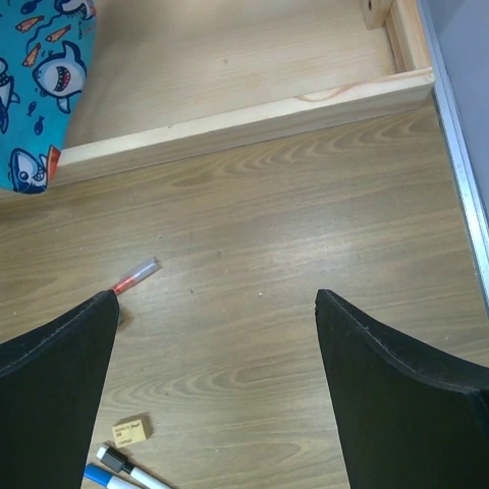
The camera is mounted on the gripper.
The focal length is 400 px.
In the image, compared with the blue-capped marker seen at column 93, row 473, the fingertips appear higher.
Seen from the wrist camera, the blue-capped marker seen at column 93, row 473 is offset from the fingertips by 134 mm to the left.
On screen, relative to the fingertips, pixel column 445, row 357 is lower.
